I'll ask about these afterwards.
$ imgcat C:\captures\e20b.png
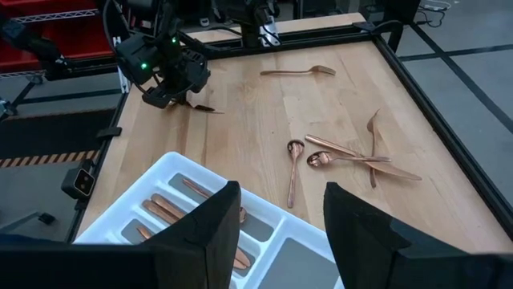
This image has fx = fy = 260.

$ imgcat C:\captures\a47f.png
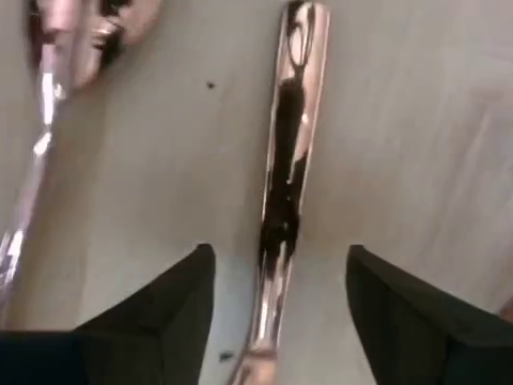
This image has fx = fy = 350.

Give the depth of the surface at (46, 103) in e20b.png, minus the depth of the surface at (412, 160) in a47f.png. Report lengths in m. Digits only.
1.99

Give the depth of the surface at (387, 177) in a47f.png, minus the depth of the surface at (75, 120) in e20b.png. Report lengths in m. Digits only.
-1.82

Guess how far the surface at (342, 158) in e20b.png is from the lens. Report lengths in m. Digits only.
0.52

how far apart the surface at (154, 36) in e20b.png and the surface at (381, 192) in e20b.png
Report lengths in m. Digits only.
0.51

